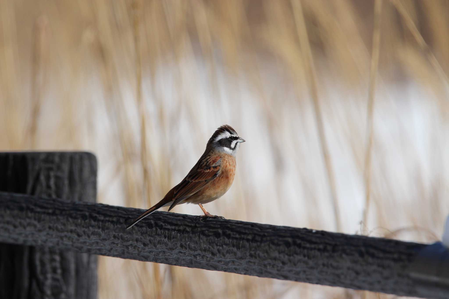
How wide does the bird measure?
(A) 44 mm (B) 22 mm (C) 63 mm (D) 31 mm
Answer: A
Looking at this picture, how long is the bird?
(A) 95 mm (B) 433 mm (C) 261 mm (D) 158 mm
Answer: D
